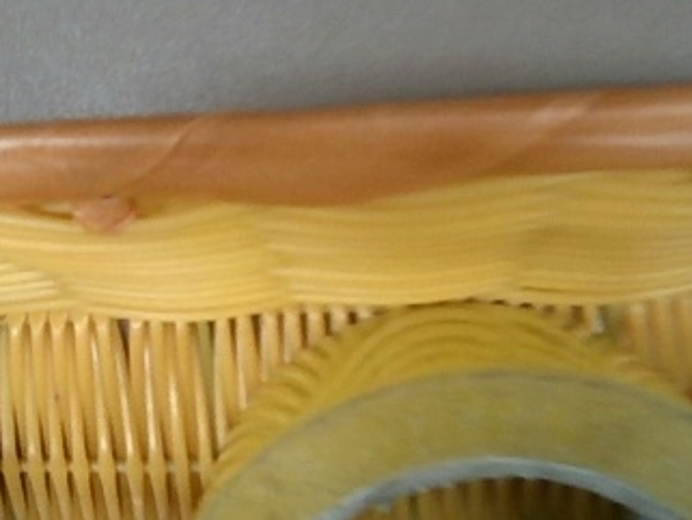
<question>What's the distance to the spot at (67, 180) from the camera position? A rough figure will do. Answer in a sentence.</question>
<answer>The camera is separated from the spot at (67, 180) by 5 inches.</answer>
<question>Identify the one closer to the camera: the spot at (466, 296) or the spot at (445, 363). Answer in a sentence.</question>
<answer>Checking the spot at (466, 296) against the spot at (445, 363), the one with less depth is the spot at (445, 363).</answer>
<question>The spot at (348, 270) is how far from the camera? A rough figure will do. Answer in a sentence.</question>
<answer>Along the camera's viewing axis, the spot at (348, 270) is 6 inches out.</answer>
<question>If I'm looking through this camera, how far away is the spot at (87, 50)? A rough figure will do. Answer in a sentence.</question>
<answer>Seen from the camera, the spot at (87, 50) lies at a depth of 7 inches.</answer>
<question>How far from the spot at (466, 296) is the spot at (67, 180)? A rough figure will do. Answer in a sentence.</question>
<answer>The direct distance between the spot at (67, 180) and the spot at (466, 296) works out to 3 inches.</answer>
